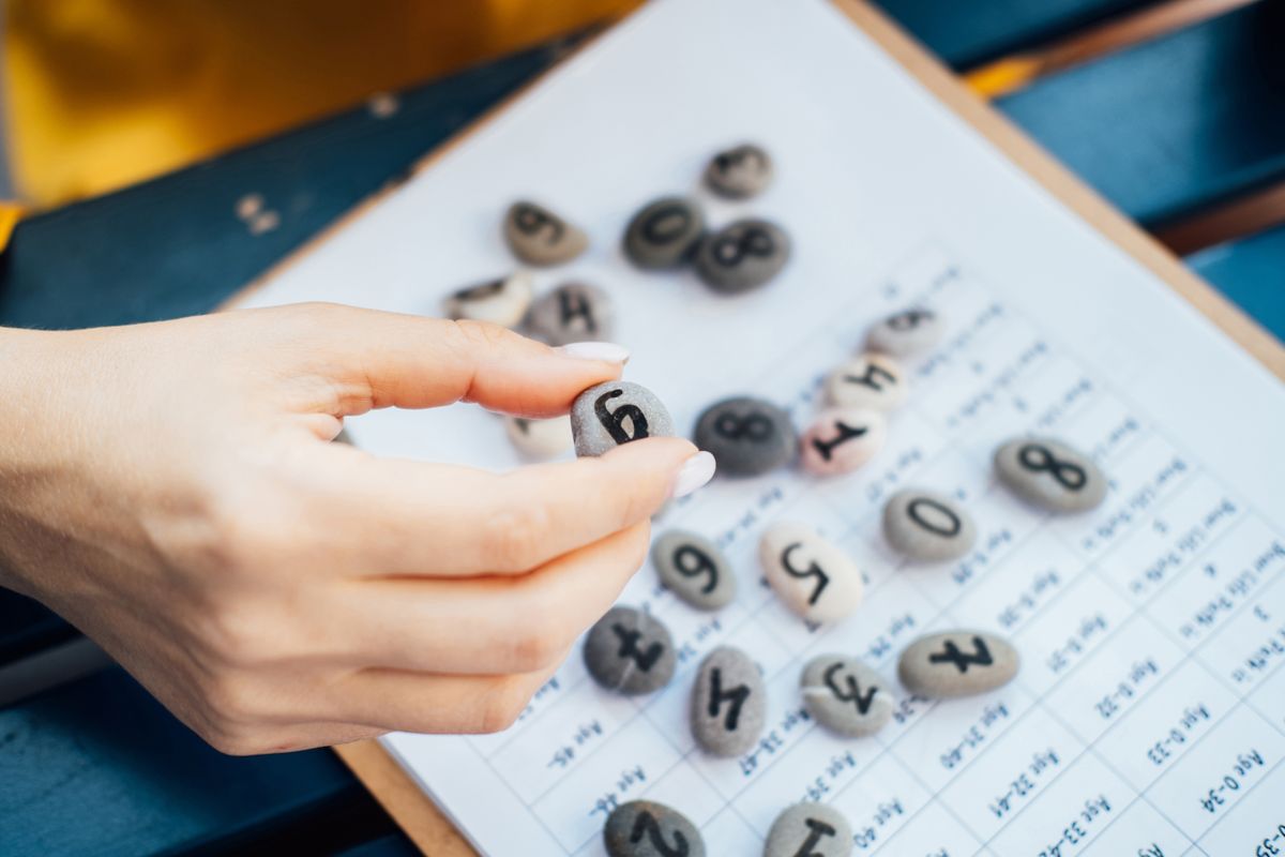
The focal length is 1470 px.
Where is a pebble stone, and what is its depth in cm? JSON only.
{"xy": [956, 664], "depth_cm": 29.3}
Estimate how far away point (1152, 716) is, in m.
0.293
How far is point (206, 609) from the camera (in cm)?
23.7
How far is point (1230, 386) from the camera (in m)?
0.317
